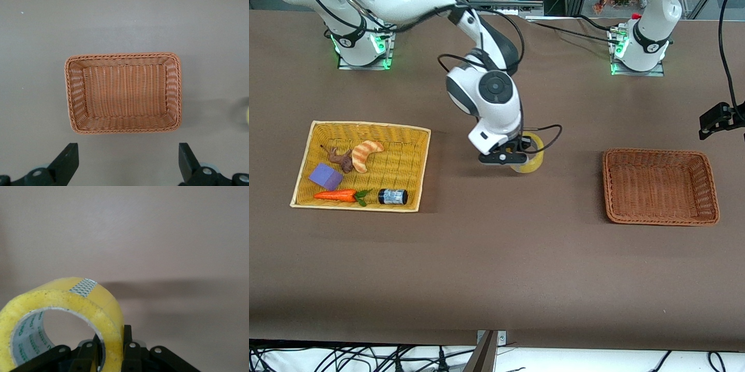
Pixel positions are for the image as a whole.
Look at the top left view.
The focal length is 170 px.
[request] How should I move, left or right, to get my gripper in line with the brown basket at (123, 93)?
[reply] Left
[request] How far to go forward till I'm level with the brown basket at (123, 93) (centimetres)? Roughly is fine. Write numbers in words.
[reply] Forty centimetres
